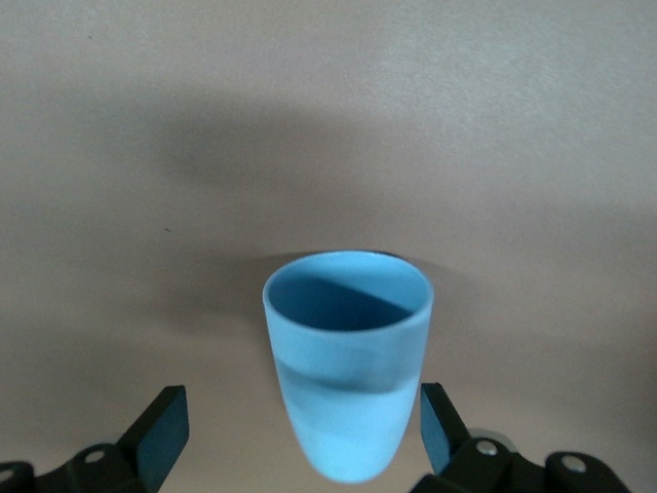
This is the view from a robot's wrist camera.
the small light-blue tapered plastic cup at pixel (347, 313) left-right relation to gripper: right
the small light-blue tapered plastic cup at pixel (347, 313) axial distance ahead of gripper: 6.4 centimeters
